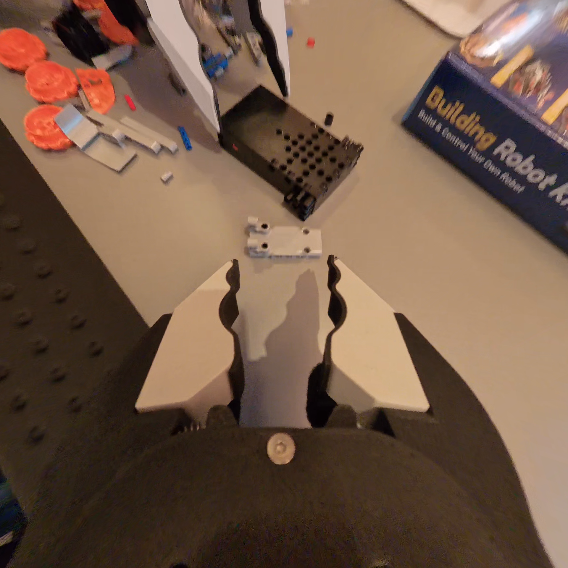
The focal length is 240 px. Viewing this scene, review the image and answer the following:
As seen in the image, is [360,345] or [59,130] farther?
[59,130]

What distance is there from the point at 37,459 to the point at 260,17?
0.30 m

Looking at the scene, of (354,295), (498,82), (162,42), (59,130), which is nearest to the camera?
(354,295)

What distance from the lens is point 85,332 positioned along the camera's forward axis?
0.490 ft

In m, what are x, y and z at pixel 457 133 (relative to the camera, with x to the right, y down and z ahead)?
(0.145, -0.126, 0.199)

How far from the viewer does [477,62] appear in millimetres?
172

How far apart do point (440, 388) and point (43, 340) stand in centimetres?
20.7

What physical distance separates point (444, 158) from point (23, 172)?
0.35 m

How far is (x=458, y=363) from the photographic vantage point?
0.18 meters

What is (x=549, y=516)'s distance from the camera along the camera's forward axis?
0.15m

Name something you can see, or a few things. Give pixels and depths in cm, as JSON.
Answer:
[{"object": "dark studded mat", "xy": [46, 276], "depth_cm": 15.6}, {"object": "blue printed kit box", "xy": [491, 117], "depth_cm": 17.6}]

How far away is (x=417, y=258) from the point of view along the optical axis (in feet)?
0.64

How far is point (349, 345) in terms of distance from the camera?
0.08m

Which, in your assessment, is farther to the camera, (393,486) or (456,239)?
(456,239)

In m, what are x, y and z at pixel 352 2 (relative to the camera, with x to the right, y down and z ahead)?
(0.078, -0.323, 0.273)

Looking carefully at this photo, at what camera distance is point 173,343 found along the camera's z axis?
78 mm

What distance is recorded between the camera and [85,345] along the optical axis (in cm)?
14.7

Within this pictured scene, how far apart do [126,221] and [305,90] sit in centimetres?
21.0
